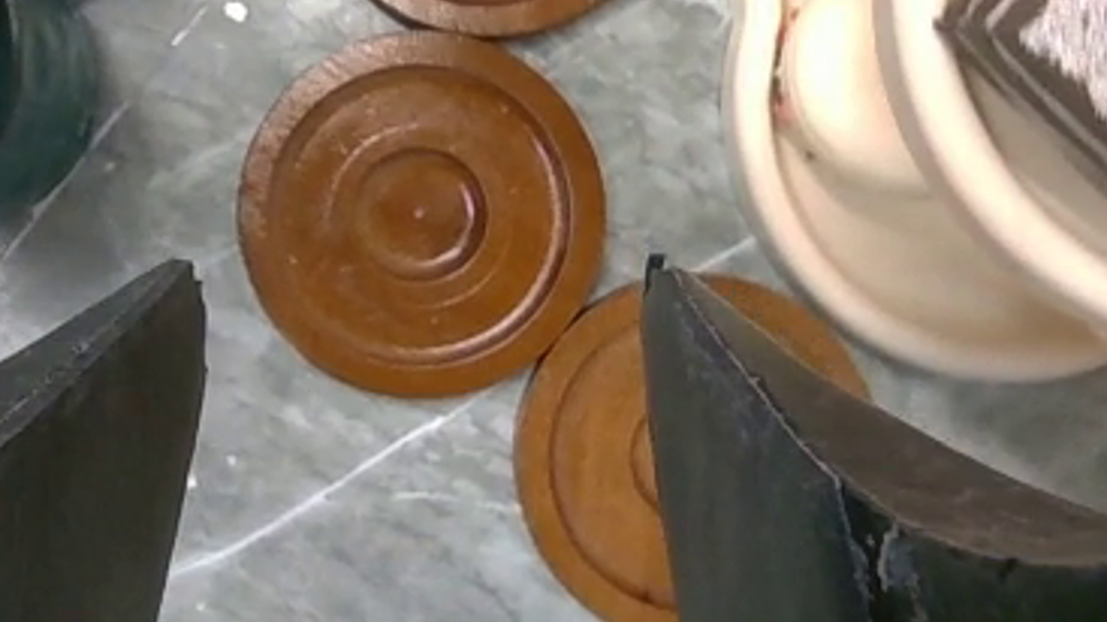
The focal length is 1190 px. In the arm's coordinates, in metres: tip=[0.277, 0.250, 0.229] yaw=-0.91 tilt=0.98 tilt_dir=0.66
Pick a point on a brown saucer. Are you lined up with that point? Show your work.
Brown saucer: pixel (423, 209)
Where the gripper would land if lowered straight down: (452, 280)
Error right in the picture ≈ -0.009 m
Error up in the picture ≈ 0.021 m
Picture right, in the arm's axes = (cos(yaw), sin(yaw)) = (cos(-0.91), sin(-0.91)) = (0.614, -0.790)
Picture up, in the arm's axes = (-sin(yaw), cos(yaw)) = (0.790, 0.614)
Move = error right × picture right + error up × picture up = -0.009 × (0.614, -0.790) + 0.021 × (0.790, 0.614) = (0.011, 0.020) m
Target = tip + move = (0.277, 0.250) + (0.011, 0.020) = (0.288, 0.270) m
Length of the move = √(0.011² + 0.020²) = 0.023 m
Lined up (within 0.02 m)? 0.023 ≥ 0.02, so no
